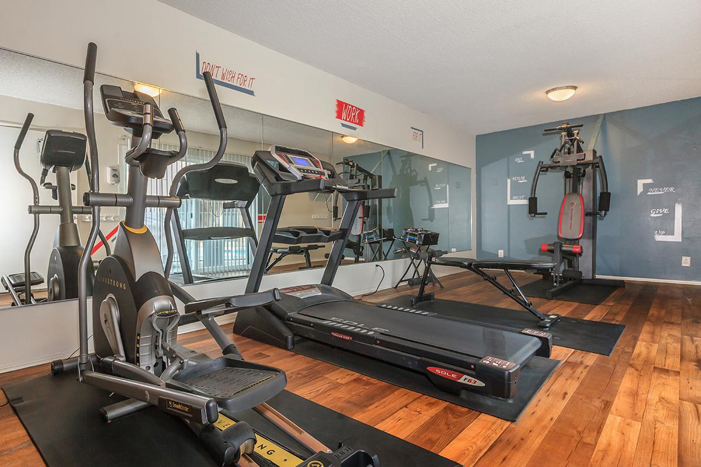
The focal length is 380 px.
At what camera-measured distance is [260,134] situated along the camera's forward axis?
3.38m

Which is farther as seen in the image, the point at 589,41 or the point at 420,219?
the point at 420,219

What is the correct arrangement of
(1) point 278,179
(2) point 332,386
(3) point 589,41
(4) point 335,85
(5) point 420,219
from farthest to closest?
(5) point 420,219
(4) point 335,85
(3) point 589,41
(1) point 278,179
(2) point 332,386

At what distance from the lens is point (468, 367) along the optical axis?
68.3 inches

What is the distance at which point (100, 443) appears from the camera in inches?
53.7

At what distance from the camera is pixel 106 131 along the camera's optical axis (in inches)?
95.4

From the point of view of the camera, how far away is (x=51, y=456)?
130cm

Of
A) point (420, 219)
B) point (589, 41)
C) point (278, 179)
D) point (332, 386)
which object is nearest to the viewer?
point (332, 386)

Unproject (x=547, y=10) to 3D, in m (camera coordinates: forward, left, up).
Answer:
(2.91, -1.53, 1.73)

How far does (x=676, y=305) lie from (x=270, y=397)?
14.4 feet

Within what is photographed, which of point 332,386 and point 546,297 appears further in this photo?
point 546,297

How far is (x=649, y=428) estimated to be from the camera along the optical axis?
4.99 feet

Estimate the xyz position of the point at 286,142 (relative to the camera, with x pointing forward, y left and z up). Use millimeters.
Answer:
(3684, 628, 891)

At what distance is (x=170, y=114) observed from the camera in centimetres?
171

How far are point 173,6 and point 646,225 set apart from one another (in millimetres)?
6284

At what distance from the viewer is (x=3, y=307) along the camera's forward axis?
2.11 m

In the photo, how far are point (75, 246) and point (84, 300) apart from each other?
2.64ft

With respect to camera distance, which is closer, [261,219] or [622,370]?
[622,370]

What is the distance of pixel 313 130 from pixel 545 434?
3.27 m

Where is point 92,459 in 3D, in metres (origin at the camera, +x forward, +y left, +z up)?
(1.27, 0.88, -0.77)

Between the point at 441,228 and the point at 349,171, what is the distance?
2270mm

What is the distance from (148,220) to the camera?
9.15 feet

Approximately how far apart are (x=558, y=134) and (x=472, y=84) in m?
2.51
